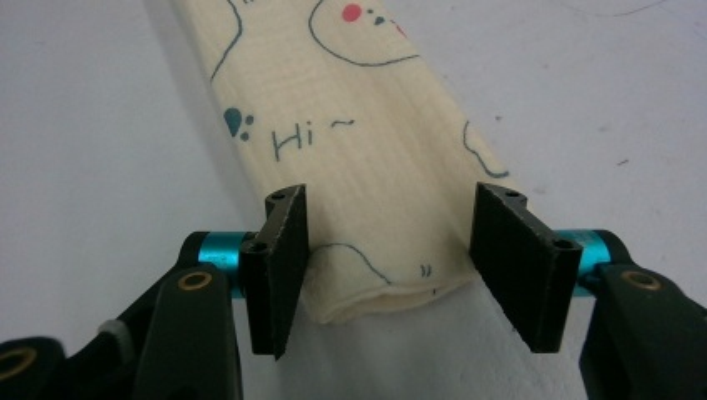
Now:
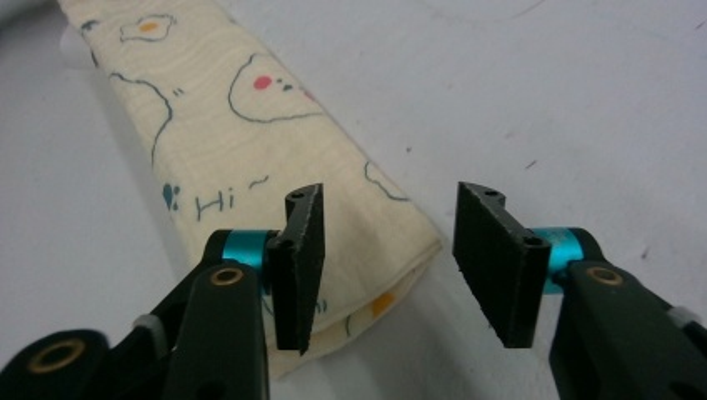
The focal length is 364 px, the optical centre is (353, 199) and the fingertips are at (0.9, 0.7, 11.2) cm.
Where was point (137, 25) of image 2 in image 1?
out of view
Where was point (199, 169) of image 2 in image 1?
[274, 96]
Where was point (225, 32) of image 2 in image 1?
out of view
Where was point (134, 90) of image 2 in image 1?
out of view
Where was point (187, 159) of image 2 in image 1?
[261, 83]
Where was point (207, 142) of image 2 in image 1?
[283, 67]
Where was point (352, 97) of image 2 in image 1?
[441, 50]
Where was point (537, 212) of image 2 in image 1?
[624, 211]
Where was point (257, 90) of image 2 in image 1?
[344, 21]
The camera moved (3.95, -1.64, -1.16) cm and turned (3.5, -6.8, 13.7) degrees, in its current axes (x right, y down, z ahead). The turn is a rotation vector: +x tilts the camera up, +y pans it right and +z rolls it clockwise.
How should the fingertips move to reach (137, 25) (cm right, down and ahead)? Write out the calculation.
Same point in image 1: out of view, so can't triangulate
Estimated depth ≈ 20.5 cm
Right of the camera ≈ -12.3 cm
Down from the camera ≈ -9.9 cm
Offset = (right, down, depth) - fingertips = (-12.3, -9.9, 20.5) - (0.9, 0.7, 11.2) = (-13.2, -10.6, 9.3) cm
Between the fingers? no
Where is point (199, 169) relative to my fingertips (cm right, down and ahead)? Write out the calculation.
Same point in image 1: (274, 96)
Lens distortion: small
With the camera's turn undone = (274, 96) rotated by (-3.5, 6.8, -13.7) degrees = (300, 137)
Parallax in x = 300 - 199 = 101 px
Pixels from centre = 300 - 353 = -53 px
Depth = (focal length × move right - pixels from centre × move ahead) / parallax = (364 × 3.95 - (-53) × (-1.16)) / 101 = (1437.8 - 61.48) / 101 = 1376.32 / 101 = 13.6 cm
Right of the camera = (x - centre x) × depth / focal length = (199 - 353) × 13.6 / 364 = -5.8 cm
Down from the camera = (y - centre y) × depth / focal length = (169 - 199) × 13.6 / 364 = -1.1 cm
Offset = (right, down, depth) - fingertips = (-5.8, -1.1, 13.6) - (0.9, 0.7, 11.2) = (-6.7, -1.8, 2.4) cm
Between the fingers? no
